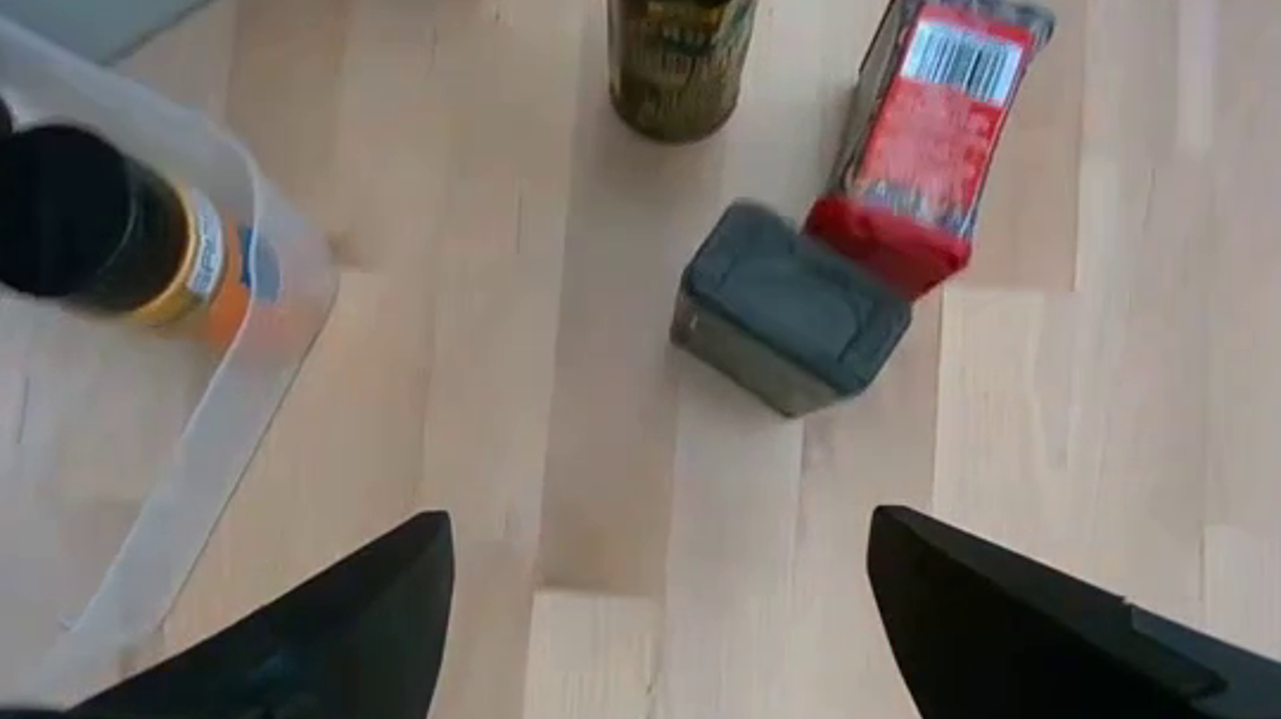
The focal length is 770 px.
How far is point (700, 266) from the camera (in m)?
0.21
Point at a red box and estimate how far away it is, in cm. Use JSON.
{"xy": [940, 107], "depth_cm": 22.0}
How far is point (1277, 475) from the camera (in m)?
0.27
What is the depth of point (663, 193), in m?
0.29
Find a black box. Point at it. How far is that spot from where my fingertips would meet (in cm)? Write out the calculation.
Where the fingertips would meet: at (659, 545), depth ≈ 10.9 cm
Black box: at (793, 309), depth ≈ 20.6 cm
Forward = object depth - fingertip depth = 20.6 - 10.9 = 9.7 cm
Right of the fingertips ≈ 4.5 cm
Down from the fingertips ≈ -4.6 cm
Straight-line distance = √(forward² + right² + down²) = √(9.7² + 4.5² + (-4.6)²) = 11.6 cm
